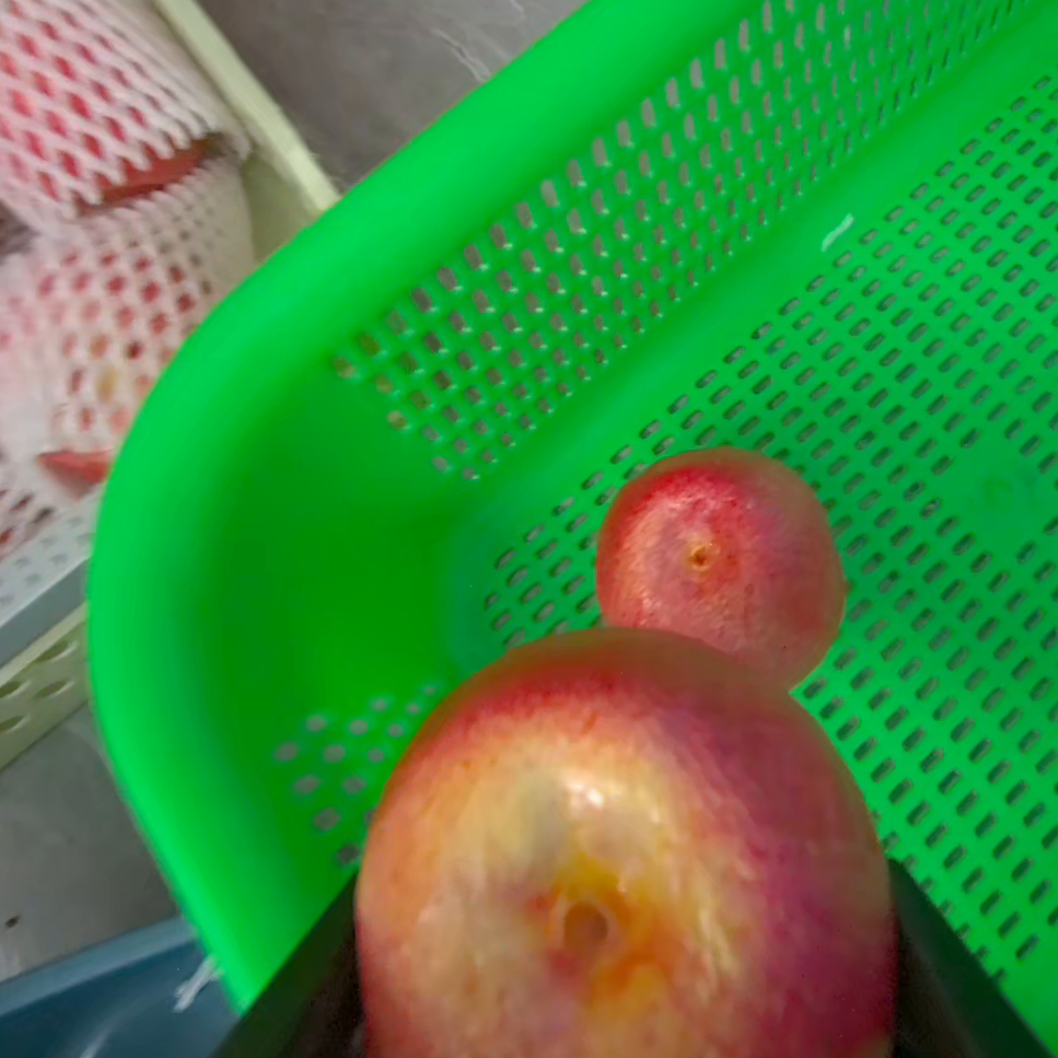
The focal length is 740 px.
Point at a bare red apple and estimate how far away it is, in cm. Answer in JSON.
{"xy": [630, 931], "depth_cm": 6.5}
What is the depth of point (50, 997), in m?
0.152
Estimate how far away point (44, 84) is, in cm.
21.3
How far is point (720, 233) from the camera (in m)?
0.210
